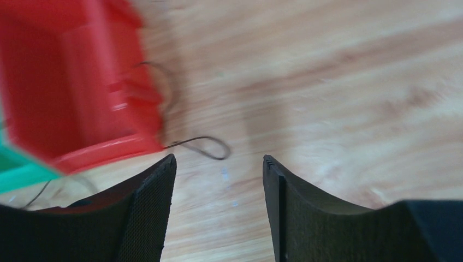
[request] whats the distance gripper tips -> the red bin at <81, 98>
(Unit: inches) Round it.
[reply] 9 in
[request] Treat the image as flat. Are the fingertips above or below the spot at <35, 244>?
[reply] above
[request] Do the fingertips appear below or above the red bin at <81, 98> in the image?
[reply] below
